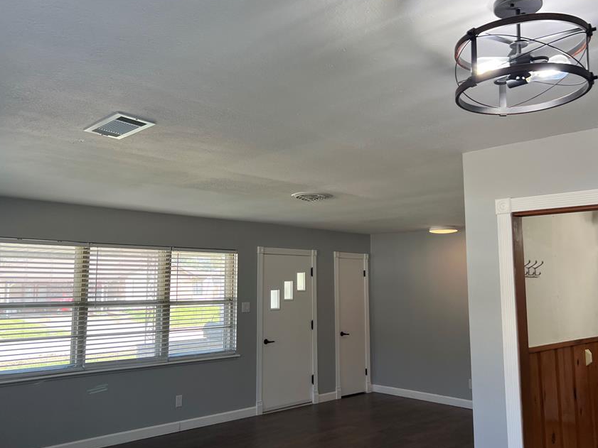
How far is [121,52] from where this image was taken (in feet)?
6.23

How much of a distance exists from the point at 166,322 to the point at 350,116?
3.98 metres

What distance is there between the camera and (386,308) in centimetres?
791

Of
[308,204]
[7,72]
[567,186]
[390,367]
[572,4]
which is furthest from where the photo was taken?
[390,367]

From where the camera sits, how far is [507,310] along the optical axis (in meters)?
3.02

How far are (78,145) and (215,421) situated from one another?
4.07m

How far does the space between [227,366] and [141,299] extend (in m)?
1.38

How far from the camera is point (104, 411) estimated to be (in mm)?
5237

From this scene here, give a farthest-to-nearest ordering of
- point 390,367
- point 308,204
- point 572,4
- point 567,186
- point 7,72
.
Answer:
point 390,367
point 308,204
point 567,186
point 7,72
point 572,4

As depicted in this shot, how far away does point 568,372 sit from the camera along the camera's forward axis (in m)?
3.79

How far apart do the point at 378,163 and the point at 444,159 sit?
0.43 metres

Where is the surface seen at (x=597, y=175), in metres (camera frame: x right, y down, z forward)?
(1.57, -0.26, 2.77)

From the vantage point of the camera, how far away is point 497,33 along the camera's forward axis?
177 centimetres

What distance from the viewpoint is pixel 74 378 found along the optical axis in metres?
5.06

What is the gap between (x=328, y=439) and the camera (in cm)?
547

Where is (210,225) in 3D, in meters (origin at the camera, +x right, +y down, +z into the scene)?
(-1.05, 0.02, 6.31)

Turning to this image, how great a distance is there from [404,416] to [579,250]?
3215 mm

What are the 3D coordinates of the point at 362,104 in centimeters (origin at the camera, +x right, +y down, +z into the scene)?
(29, -56, 244)

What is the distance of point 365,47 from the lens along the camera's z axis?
1.87 m

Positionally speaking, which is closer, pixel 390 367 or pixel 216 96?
pixel 216 96

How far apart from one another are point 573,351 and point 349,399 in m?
4.05

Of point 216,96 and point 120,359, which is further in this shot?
point 120,359

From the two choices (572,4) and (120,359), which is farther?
(120,359)
